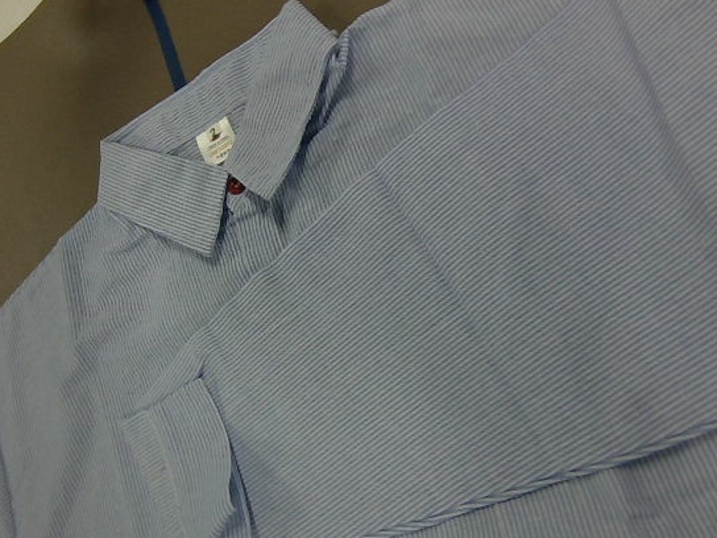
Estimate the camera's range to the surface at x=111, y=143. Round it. 41 centimetres.
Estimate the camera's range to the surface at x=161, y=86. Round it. 41 centimetres.
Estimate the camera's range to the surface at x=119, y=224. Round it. 40 centimetres.
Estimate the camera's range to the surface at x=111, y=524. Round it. 38 centimetres.
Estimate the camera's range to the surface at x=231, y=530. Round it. 33 centimetres.
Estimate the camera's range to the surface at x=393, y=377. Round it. 32 centimetres.
